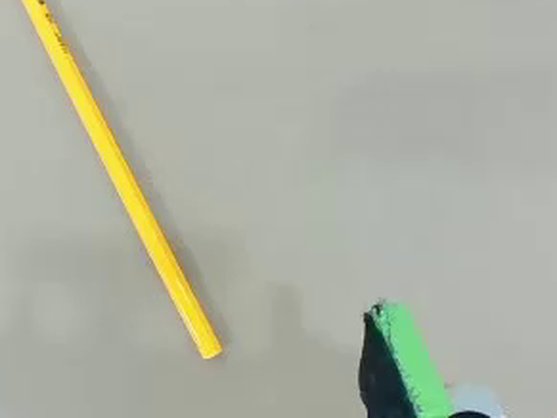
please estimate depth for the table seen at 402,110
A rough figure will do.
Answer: about 252 millimeters
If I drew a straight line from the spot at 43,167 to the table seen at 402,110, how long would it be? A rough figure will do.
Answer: about 135 millimeters
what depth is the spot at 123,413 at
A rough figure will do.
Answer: about 247 millimeters
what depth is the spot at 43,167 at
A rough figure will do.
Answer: about 247 millimeters
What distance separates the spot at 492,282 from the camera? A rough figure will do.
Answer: about 253 millimeters
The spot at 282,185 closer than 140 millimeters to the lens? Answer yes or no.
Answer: no
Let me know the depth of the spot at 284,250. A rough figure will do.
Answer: about 250 millimeters
